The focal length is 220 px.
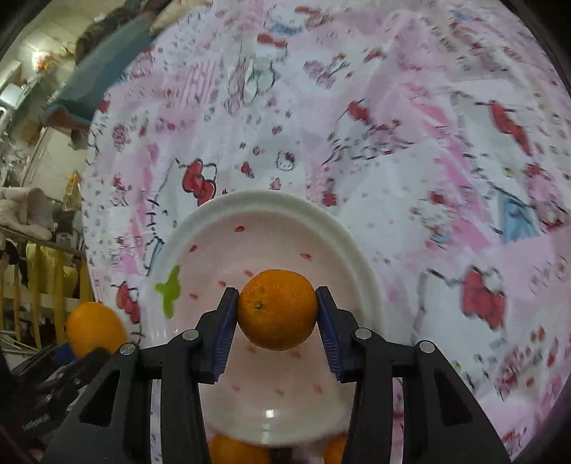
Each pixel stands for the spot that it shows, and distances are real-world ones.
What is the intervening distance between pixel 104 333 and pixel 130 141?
0.280 m

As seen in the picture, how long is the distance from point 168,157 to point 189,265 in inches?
5.58

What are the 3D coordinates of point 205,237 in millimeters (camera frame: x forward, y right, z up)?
(183, -62, 0)

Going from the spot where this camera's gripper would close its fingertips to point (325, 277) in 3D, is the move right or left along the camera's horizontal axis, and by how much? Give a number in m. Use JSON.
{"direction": "right", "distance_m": 0.032}

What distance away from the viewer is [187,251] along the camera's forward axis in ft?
0.609

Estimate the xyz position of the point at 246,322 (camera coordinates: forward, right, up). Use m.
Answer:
(0.104, -0.015, -0.042)

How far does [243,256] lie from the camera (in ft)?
0.584

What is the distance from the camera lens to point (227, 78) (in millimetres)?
232

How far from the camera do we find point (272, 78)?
17.8 cm

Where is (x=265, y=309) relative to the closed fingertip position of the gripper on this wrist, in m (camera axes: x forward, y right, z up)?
(-0.029, -0.007, 0.003)

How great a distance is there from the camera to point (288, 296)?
0.102 meters

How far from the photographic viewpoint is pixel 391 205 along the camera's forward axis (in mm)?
136

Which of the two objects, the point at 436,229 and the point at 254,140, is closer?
the point at 436,229

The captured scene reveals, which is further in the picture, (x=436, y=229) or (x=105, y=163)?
(x=105, y=163)

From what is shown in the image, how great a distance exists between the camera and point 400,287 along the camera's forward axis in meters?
0.122

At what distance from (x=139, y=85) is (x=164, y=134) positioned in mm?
146

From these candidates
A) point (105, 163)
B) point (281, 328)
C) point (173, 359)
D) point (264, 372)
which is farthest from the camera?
point (105, 163)

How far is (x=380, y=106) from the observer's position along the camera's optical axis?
150mm

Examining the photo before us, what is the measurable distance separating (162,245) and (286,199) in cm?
14.7

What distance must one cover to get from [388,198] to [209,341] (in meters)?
0.139

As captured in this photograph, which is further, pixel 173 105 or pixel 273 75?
pixel 173 105

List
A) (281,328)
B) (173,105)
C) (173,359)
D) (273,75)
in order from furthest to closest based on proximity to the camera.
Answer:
(173,105) > (273,75) > (281,328) > (173,359)

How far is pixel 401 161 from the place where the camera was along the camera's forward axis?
0.451 ft

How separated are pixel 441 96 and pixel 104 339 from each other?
0.349 meters

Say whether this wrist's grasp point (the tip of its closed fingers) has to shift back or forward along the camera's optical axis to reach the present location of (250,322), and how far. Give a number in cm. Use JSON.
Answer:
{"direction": "back", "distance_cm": 2.7}

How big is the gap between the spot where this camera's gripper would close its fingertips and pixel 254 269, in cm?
4.9

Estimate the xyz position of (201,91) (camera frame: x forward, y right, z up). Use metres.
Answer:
(0.243, -0.104, 0.203)
